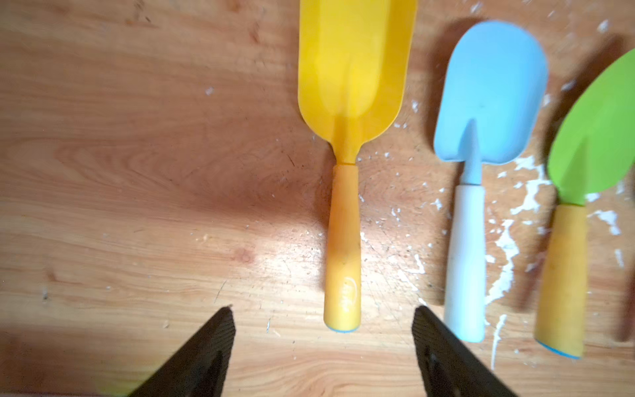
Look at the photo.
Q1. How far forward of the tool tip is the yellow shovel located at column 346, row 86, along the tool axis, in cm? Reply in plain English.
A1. It's 10.3 cm.

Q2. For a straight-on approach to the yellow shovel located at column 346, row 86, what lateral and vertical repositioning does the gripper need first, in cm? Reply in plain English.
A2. Translate 1.7 cm right and 7.9 cm up.

